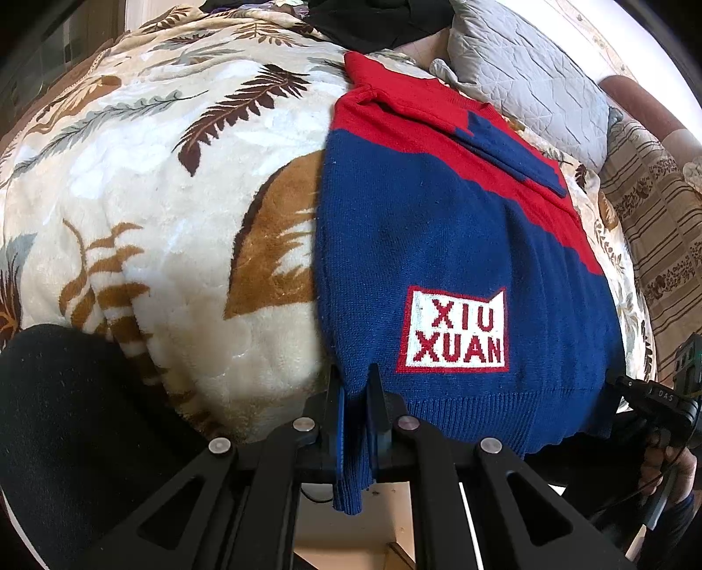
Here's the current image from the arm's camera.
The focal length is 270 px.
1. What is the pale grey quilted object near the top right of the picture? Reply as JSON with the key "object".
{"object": "pillow"}
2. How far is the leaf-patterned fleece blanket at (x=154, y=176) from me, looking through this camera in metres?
Looks like 0.116 m.
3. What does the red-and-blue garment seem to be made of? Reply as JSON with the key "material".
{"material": "knitted yarn"}
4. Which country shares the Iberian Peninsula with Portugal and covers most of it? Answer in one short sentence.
Spain covers most of the Iberian Peninsula.
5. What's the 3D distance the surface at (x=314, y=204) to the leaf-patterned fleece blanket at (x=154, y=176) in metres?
Somewhere around 0.103 m.
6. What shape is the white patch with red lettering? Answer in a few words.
Roughly rectangular
